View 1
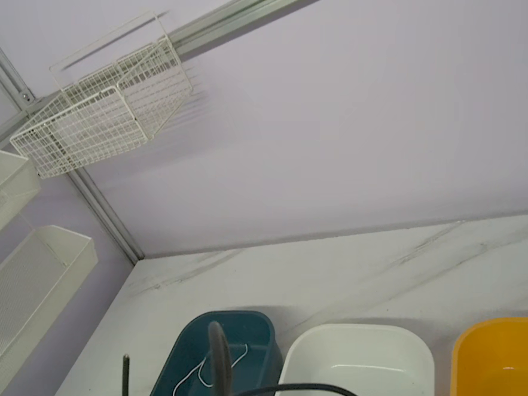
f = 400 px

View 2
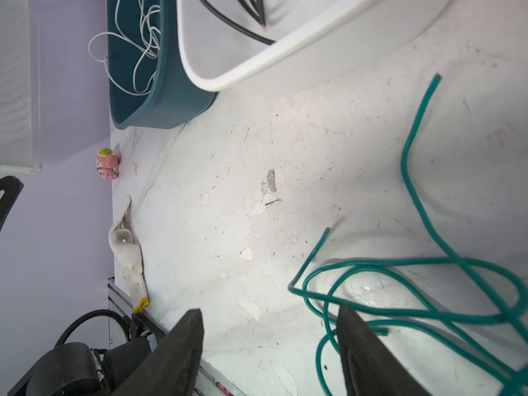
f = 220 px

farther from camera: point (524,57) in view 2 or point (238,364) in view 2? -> point (238,364) in view 2
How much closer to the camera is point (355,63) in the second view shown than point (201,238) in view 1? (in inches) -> 30.3 inches
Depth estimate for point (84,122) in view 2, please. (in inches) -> 21.4 inches
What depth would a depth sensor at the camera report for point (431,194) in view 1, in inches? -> 26.3 inches
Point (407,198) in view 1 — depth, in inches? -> 26.9 inches
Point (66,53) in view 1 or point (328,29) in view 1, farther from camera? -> point (66,53) in view 1
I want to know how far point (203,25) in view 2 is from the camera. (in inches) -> 6.2 inches
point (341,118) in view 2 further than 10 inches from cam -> no
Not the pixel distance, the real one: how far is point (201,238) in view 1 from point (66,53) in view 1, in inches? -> 17.1 inches
